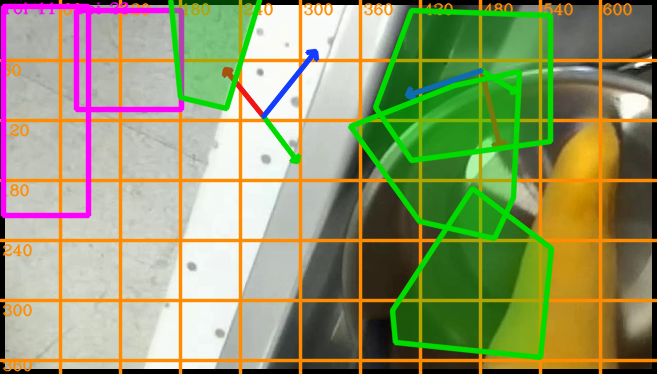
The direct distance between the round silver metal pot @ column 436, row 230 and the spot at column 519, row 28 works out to 7 centimetres.
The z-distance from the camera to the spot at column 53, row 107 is 90 centimetres.
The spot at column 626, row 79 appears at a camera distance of 18 centimetres.
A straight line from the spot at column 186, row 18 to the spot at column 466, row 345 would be 65 centimetres long.
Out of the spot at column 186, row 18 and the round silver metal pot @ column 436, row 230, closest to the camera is the round silver metal pot @ column 436, row 230.
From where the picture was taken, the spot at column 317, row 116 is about 21 centimetres away.
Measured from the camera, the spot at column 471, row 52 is 24 centimetres away.
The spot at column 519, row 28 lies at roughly 23 centimetres from the camera.
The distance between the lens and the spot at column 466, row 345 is 24 centimetres.
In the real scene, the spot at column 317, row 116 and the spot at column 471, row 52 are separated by 6 centimetres, point to point.
